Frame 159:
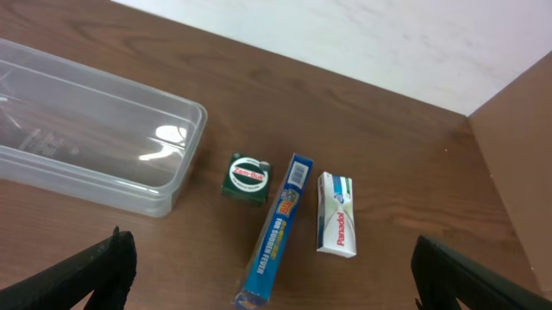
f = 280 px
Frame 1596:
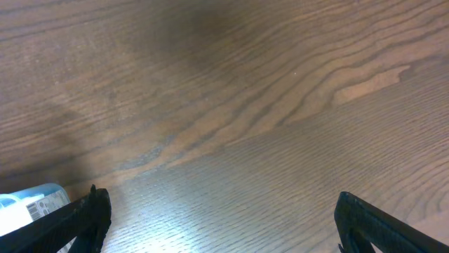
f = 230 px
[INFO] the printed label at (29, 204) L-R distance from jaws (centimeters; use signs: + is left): +17.7
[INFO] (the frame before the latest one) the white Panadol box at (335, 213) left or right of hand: right
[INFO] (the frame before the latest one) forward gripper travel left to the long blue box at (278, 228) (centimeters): 15.5
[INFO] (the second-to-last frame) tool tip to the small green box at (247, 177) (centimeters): 30.4
